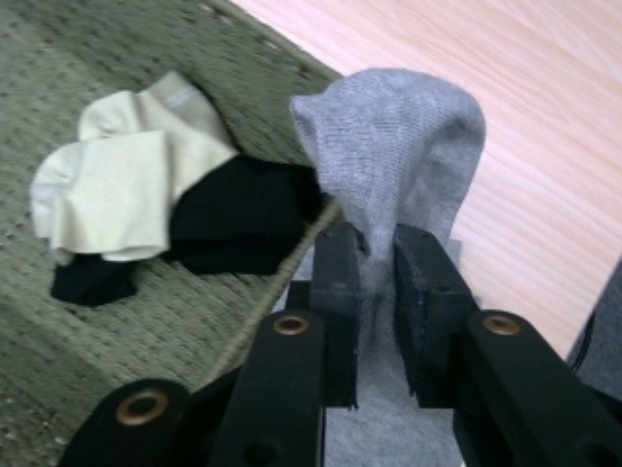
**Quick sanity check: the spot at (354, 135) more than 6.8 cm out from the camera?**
Yes.

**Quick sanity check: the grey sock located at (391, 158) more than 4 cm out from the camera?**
Yes.

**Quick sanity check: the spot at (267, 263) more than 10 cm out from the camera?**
Yes.

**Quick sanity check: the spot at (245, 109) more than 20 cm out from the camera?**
Yes.

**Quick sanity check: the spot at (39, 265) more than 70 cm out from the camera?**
No.

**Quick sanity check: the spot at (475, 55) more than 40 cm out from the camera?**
No.

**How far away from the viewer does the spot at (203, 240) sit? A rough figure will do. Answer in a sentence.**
The camera is separated from the spot at (203, 240) by 26 cm.

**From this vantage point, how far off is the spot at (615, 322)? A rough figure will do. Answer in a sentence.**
Relative to the camera, the spot at (615, 322) sits at a depth of 97 cm.

